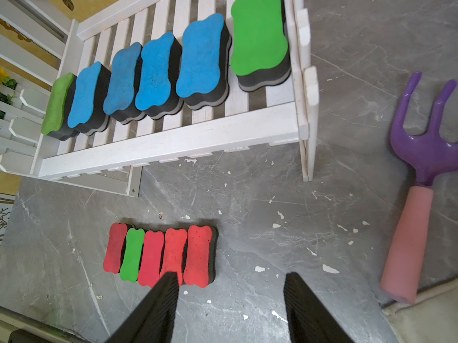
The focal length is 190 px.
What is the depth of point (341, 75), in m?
0.262
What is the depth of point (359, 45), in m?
0.263
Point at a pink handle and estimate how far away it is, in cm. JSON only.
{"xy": [405, 256], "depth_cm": 18.0}
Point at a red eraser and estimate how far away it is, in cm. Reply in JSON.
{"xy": [153, 241], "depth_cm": 28.5}
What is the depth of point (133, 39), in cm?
23.1
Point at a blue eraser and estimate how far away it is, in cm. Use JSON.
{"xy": [119, 106], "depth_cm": 17.6}
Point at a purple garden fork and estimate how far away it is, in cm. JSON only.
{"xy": [436, 156], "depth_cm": 19.8}
